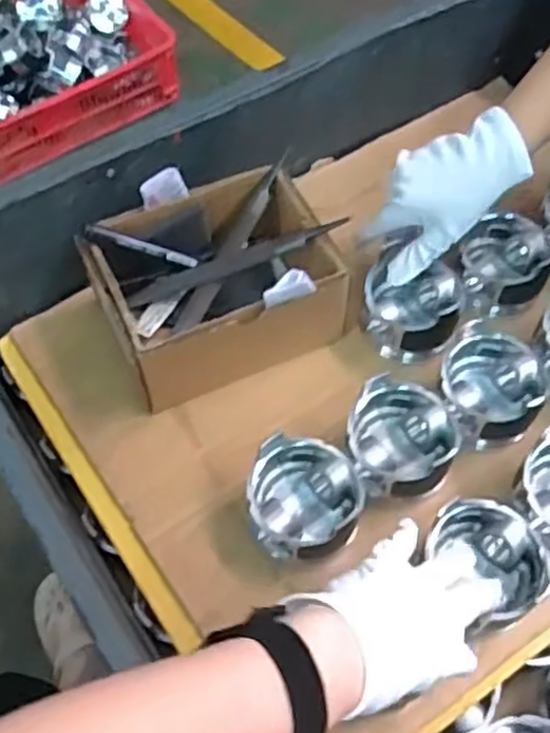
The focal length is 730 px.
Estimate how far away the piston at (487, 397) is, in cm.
62.6
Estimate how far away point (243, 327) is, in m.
0.61
